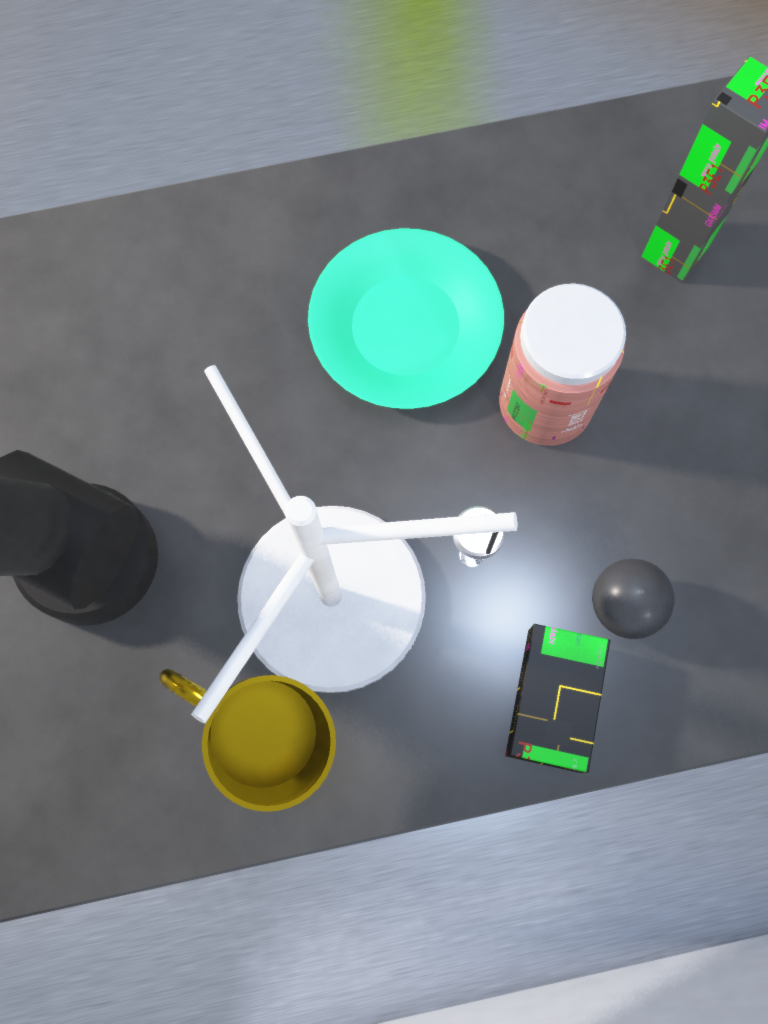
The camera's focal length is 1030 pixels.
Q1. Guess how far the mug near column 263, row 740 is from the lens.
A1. 658 millimeters.

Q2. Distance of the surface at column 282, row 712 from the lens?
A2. 663 millimeters.

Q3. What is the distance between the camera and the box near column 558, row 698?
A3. 706 millimeters.

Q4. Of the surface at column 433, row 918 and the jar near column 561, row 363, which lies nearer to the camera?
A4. The jar near column 561, row 363.

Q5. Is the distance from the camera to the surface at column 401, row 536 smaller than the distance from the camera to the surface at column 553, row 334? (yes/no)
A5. Yes.

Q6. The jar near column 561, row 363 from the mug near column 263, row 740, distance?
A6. 307 millimeters.

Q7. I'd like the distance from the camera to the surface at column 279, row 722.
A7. 661 millimeters.

